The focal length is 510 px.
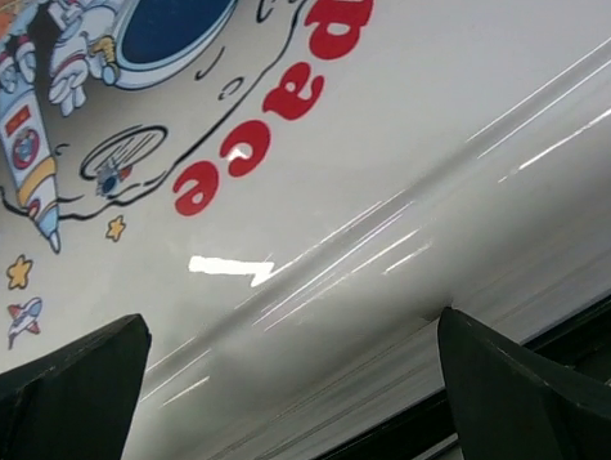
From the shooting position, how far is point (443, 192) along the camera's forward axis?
5.31 inches

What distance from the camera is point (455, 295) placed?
14.1 cm

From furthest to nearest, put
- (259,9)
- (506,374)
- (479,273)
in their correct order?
(259,9) → (479,273) → (506,374)

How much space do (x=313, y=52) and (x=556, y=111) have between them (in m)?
0.084

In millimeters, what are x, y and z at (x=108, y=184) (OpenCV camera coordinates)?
(-82, -19, 213)

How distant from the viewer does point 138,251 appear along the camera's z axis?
0.625 feet

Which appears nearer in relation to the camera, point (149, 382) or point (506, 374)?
point (506, 374)

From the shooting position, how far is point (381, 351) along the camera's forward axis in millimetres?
151

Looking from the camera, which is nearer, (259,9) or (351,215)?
(351,215)

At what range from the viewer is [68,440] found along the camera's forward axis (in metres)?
0.099

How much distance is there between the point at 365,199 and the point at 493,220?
3.5cm

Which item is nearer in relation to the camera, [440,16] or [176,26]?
[440,16]

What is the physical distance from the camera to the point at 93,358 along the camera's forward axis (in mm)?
112

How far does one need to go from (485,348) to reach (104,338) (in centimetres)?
8.8

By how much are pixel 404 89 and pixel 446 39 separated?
0.018 meters

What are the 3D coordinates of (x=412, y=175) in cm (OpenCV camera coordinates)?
(2.9, -1.5, 14.0)

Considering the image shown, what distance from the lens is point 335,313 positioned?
144mm

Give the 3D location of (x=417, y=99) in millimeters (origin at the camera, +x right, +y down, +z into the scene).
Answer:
(32, -37, 147)

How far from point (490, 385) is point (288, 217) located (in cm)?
7.8

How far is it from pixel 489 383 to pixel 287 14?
0.479 ft

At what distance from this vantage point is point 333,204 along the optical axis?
0.151m

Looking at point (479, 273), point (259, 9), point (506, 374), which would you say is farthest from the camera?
point (259, 9)

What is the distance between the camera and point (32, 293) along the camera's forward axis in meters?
0.218
